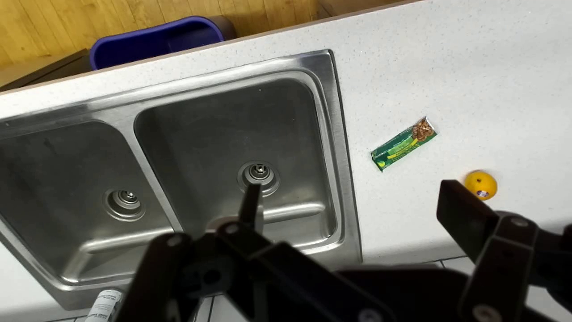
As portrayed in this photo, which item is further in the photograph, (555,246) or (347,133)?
(347,133)

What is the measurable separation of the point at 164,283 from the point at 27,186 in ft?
3.10

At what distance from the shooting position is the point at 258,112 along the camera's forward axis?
29.78 inches

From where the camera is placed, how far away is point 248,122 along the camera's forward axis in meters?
0.77

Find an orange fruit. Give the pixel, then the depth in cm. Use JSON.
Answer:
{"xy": [481, 185], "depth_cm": 68.8}

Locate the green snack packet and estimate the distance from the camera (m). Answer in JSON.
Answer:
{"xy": [404, 144], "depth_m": 0.658}

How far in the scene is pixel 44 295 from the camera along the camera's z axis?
0.88 meters

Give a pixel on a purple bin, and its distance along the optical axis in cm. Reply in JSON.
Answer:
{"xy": [178, 42], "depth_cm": 91.4}

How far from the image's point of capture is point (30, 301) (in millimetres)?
892

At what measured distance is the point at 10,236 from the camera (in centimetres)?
76.6

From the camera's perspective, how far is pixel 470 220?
130mm

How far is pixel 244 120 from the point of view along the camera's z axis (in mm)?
765

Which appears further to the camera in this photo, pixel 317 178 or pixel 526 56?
pixel 317 178

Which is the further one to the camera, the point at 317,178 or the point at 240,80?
the point at 317,178

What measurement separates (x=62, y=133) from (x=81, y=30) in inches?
22.36

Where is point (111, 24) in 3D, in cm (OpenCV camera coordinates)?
(-61.5, -46.0, 113.0)

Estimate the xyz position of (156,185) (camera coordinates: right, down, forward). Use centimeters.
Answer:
(-28.6, 6.2, 70.6)

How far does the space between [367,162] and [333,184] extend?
0.289 feet

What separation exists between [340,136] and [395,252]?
1.207ft

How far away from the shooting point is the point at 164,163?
2.419ft

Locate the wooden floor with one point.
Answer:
(277, 13)
